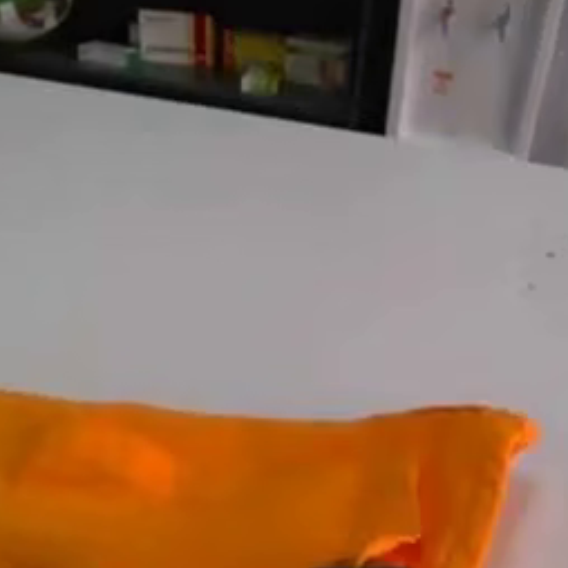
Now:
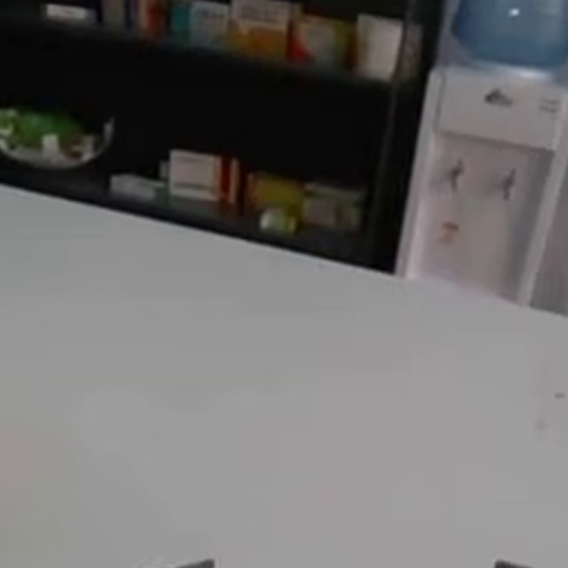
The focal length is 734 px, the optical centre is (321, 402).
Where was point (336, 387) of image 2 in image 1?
[319, 264]
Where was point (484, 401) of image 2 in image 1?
[474, 268]
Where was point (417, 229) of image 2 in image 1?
[407, 82]
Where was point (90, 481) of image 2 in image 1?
[71, 382]
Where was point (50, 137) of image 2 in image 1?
[6, 5]
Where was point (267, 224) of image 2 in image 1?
[248, 86]
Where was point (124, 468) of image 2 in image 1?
[104, 365]
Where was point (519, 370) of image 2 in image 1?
[511, 232]
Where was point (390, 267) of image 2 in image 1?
[380, 127]
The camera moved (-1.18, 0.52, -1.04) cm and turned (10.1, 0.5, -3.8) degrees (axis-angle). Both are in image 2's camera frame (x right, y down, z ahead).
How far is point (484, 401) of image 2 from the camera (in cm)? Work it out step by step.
In image 1: (474, 268)
Lens distortion: small
Without the rotation = (474, 268) rotated by (-10.1, -0.5, 3.8) degrees = (469, 409)
Disparity in x = 469 - 484 = -15 px
Pixels from centre = 469 - 321 = 148 px
Depth = (focal length * move right - pixels from centre * move ahead) / disparity = (734 * (-1.18) - 148 * (-1.04)) / (-15) = (-866.12 - (-153.92)) / (-15) = -712.2 / (-15) = 47.5 cm
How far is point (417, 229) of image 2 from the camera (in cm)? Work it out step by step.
In image 1: (407, 82)
Lens distortion: small
Without the rotation = (407, 82) rotated by (-10.1, -0.5, 3.8) degrees = (411, 232)
Disparity in x = 411 - 417 = -6 px, too small to triangulate
Depth by eye: about 155.9 cm
